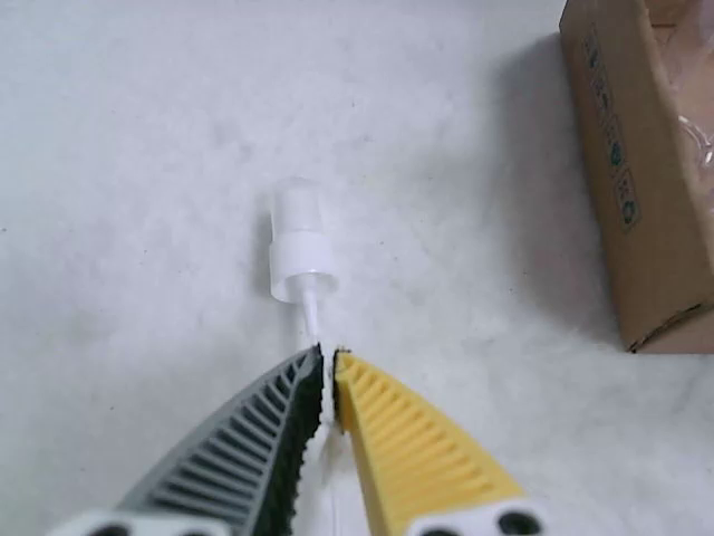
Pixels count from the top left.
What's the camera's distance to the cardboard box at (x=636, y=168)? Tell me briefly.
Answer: Looks like 157 millimeters.
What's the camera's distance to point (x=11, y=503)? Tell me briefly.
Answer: Looks like 151 millimeters.
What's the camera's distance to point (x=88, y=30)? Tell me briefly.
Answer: Looks like 232 millimeters.
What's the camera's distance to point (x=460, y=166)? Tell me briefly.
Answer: Looks like 198 millimeters.
